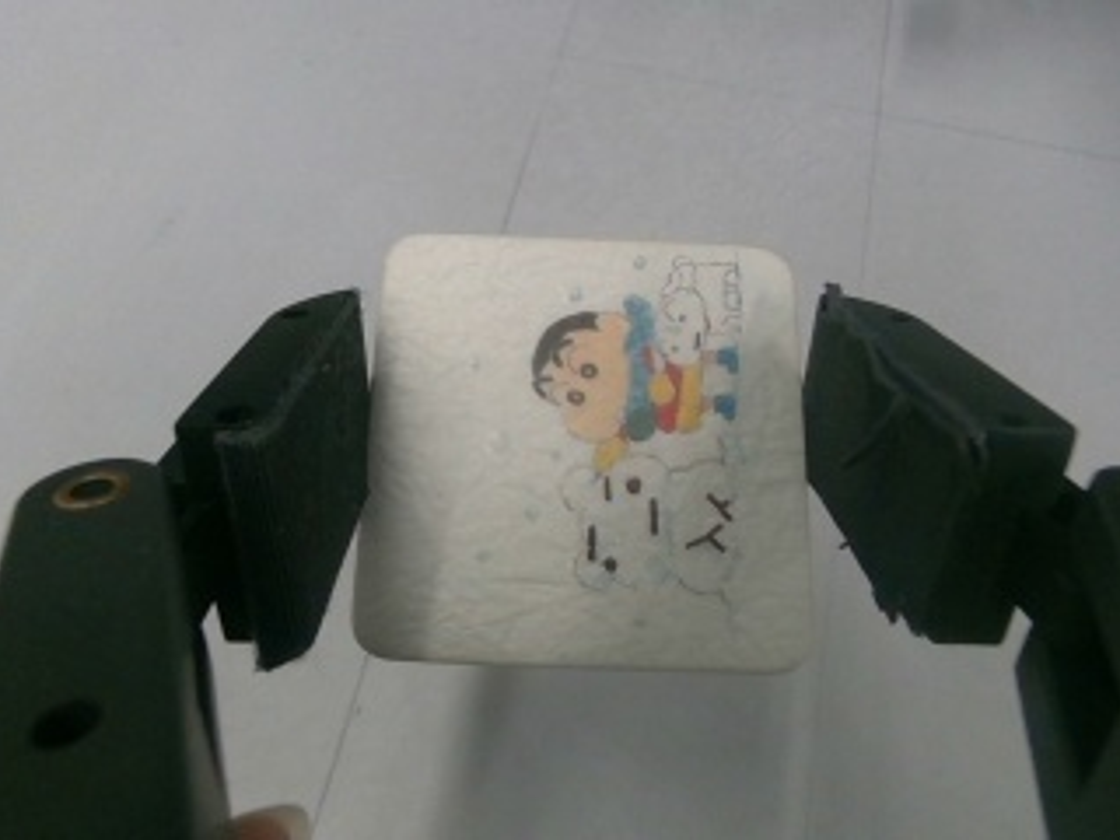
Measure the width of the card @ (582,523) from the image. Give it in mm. about 51mm
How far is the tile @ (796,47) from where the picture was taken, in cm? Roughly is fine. about 22cm
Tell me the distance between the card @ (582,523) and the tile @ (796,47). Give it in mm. about 196mm
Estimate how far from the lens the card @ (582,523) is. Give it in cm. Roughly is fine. about 9cm
